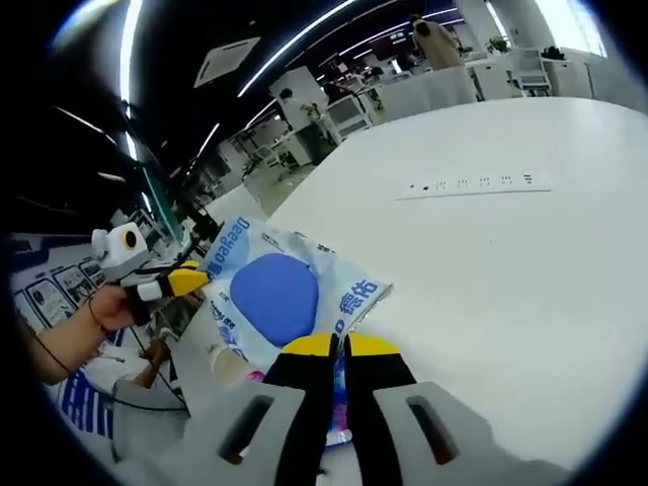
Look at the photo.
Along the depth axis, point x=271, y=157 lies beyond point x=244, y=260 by 4.3 m.
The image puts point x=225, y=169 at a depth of 4.8 m.
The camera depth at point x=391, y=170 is 0.5 m.
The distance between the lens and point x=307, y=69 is 4.2 m.
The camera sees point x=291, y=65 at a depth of 4.0 m.
